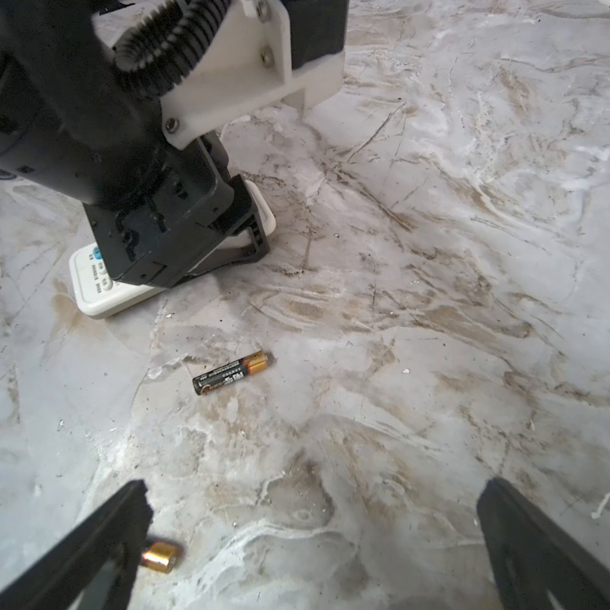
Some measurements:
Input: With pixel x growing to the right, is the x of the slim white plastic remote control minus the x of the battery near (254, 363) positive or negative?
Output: Negative
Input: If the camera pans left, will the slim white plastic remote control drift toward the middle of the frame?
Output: Yes
